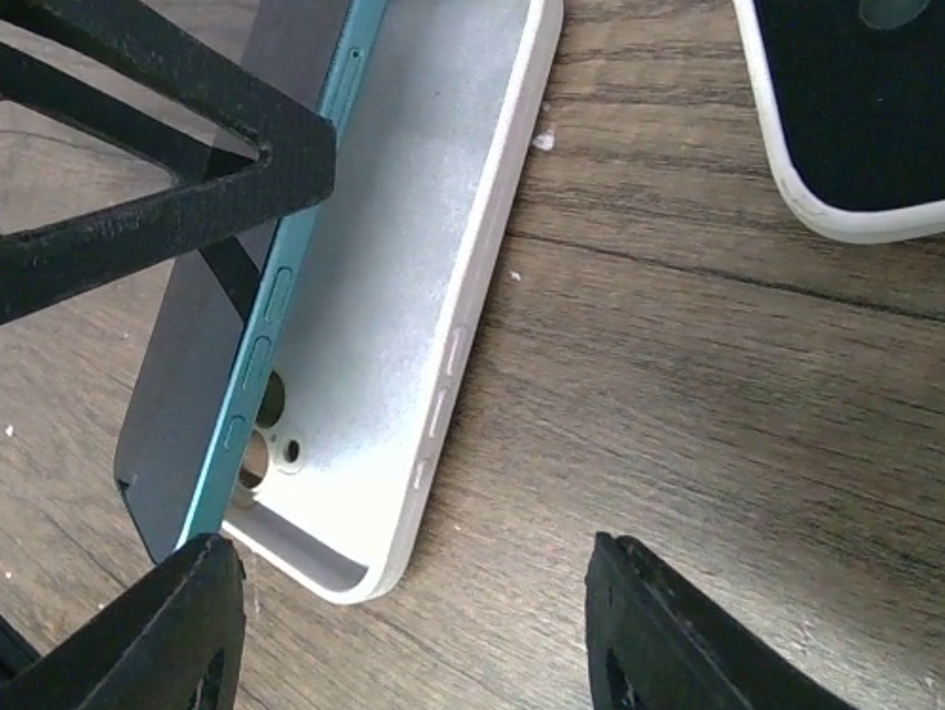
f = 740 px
Input: Which side should I shove the phone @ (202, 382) from, right or left, so it slides out of the frame across the more distant side edge?
Output: Left
Input: Viewing the camera frame correctly, on which side of the gripper is the phone, right or left?
Output: Left
